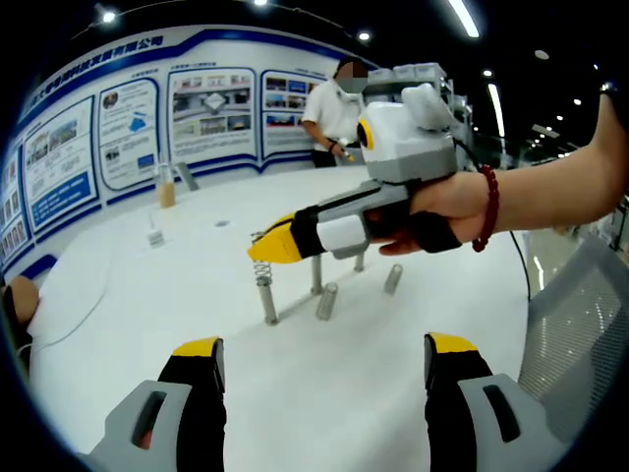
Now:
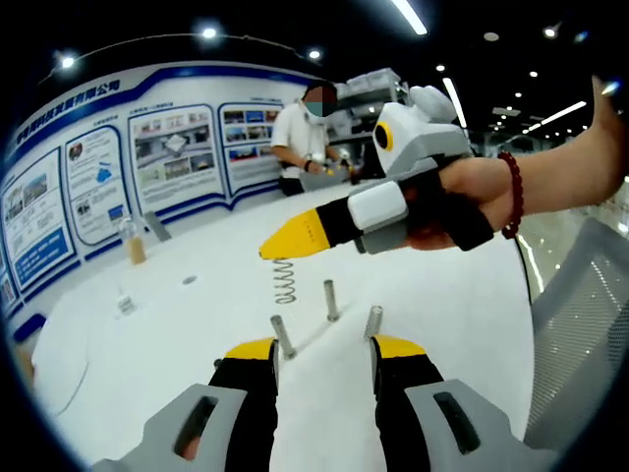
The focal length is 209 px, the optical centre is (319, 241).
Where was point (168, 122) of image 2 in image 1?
[209, 80]
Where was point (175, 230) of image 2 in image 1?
[204, 183]
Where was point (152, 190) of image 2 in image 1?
[185, 143]
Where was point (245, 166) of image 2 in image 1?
[280, 133]
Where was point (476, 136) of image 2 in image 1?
[512, 148]
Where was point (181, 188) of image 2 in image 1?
[214, 145]
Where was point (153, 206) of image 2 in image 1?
[184, 158]
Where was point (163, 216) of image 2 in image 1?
[194, 169]
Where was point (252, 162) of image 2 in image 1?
[288, 130]
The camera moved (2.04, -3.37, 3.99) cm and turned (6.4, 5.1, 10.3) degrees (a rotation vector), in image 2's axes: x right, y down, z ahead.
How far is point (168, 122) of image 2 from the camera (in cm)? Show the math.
Match in image 1: (209, 80)
Lens distortion: too large to triangulate
Estimated depth ≈ 140.9 cm
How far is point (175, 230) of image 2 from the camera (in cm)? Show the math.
Match in image 1: (204, 183)
Lens distortion: too large to triangulate
Estimated depth ≈ 175.3 cm
